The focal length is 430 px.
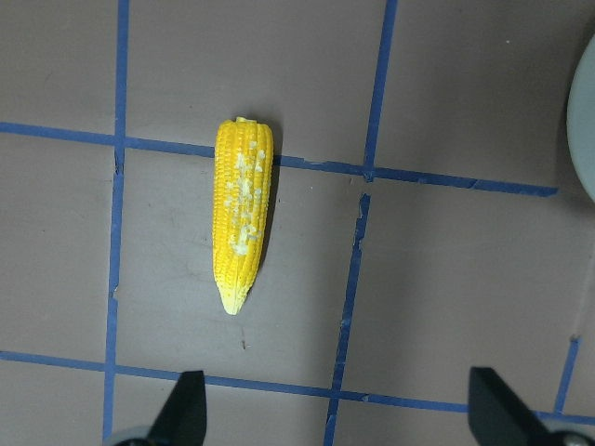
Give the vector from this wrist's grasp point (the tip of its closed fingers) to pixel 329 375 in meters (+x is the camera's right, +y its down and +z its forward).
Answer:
(0.019, 0.102, 0.295)

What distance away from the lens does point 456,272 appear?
1.416 feet

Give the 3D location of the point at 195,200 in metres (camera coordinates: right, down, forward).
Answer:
(-0.102, -0.024, 0.422)

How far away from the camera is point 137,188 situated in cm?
41.9

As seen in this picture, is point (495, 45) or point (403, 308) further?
point (403, 308)

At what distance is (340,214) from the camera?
422mm

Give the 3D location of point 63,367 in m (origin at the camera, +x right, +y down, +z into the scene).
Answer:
(-0.251, 0.152, 0.457)

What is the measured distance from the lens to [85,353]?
45.4 cm

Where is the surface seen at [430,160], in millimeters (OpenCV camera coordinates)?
(124, -61, 410)

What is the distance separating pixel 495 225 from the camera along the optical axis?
422mm

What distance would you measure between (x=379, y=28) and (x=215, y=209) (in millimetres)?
221

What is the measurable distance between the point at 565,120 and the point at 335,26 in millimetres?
231

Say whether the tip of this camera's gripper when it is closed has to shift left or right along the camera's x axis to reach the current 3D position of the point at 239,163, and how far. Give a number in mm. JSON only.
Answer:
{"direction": "left", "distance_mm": 64}

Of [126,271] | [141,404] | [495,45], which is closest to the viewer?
[495,45]

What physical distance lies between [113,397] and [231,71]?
14.23 inches

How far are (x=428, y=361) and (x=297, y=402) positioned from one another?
145 mm

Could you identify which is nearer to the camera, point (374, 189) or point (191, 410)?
point (191, 410)

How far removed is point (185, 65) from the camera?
0.40 meters

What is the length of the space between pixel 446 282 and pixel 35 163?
0.42 meters

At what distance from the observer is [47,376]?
1.508ft

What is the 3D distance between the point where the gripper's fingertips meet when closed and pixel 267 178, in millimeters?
246

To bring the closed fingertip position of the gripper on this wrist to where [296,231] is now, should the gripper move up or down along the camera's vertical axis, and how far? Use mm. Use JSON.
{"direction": "up", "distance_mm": 50}

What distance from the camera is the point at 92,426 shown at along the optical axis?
0.47m

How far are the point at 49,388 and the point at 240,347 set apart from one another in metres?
0.21

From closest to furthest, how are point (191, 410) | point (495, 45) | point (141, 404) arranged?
point (191, 410)
point (495, 45)
point (141, 404)

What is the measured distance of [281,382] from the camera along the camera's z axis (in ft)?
1.50

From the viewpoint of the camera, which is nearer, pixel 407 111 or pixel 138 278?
pixel 407 111
